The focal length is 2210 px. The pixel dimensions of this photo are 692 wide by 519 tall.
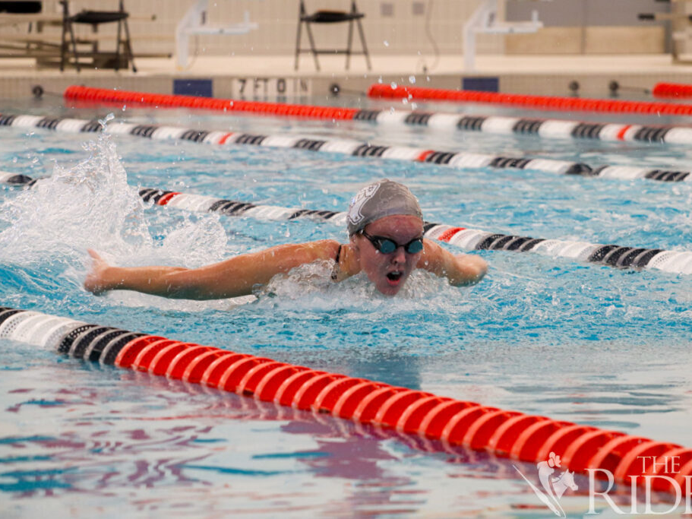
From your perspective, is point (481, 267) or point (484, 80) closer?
point (481, 267)

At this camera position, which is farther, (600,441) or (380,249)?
(380,249)

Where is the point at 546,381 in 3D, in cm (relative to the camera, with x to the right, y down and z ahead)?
(57, 34, 622)

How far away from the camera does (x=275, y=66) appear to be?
28885 millimetres

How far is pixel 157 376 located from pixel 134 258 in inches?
119

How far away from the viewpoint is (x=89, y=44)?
2919cm

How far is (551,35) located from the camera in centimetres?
3462

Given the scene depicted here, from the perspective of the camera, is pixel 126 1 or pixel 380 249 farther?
pixel 126 1

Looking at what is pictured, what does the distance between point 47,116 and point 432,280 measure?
12.2 m

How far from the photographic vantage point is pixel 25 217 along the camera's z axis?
33.4ft

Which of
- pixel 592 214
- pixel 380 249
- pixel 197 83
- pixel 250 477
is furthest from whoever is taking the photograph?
pixel 197 83

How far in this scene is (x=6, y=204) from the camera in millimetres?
11147

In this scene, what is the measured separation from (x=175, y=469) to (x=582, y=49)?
30638 millimetres

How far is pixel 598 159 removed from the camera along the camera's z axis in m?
16.0

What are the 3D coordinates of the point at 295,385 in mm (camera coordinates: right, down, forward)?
(-134, 332, 5824)

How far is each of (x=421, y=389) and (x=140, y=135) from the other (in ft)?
39.9

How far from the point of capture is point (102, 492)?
4.50m

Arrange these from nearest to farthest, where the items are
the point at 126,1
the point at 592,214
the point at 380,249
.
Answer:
the point at 380,249
the point at 592,214
the point at 126,1

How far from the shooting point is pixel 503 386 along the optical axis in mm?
6102

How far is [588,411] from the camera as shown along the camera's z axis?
5607mm

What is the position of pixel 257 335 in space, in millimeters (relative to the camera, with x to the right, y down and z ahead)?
(-291, 251, 7303)

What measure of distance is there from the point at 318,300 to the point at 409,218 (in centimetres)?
75
